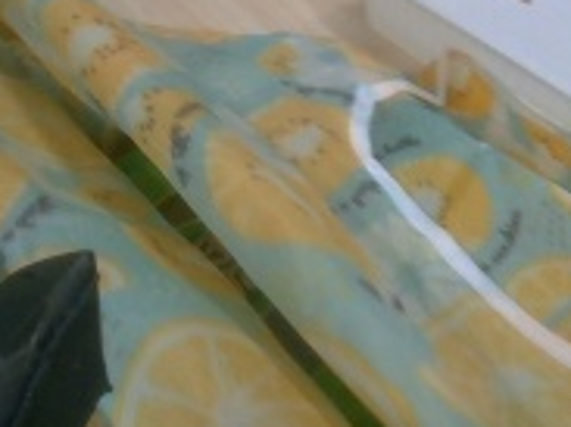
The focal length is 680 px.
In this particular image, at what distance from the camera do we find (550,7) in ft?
1.079

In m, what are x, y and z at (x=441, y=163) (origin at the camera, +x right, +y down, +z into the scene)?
(0.057, -0.018, 0.249)

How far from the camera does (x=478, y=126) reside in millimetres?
271

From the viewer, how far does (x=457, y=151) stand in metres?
0.251

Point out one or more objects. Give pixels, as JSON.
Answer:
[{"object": "fabric", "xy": [273, 335]}]

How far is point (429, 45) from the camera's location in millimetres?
299

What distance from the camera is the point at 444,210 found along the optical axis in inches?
9.36

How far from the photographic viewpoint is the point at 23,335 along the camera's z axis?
0.074 metres

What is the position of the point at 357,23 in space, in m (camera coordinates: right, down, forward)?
(0.035, -0.094, 0.340)

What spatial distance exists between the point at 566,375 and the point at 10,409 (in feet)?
0.479

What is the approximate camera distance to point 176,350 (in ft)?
0.511

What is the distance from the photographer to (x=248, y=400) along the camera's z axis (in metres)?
0.152
